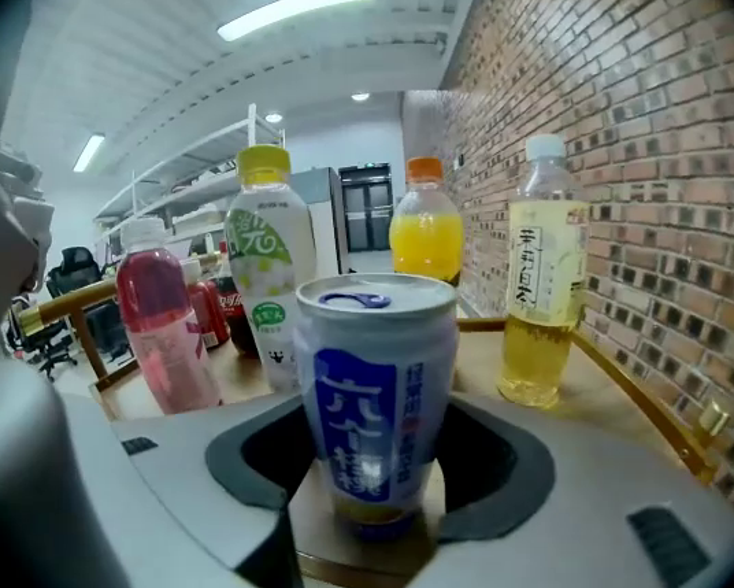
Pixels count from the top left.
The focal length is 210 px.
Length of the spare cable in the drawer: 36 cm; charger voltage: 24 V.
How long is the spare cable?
36 cm
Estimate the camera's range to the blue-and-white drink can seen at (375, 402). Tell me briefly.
6.7 centimetres or so.
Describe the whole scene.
A gripper is around a drink in an indoor room, with several other drinks standing on a wooden surface behind it. Further back are white shelves, an office chair and a dark door. Ceiling lights shine overhead.
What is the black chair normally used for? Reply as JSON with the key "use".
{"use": "sitting"}
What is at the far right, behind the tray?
It is a brick wall.
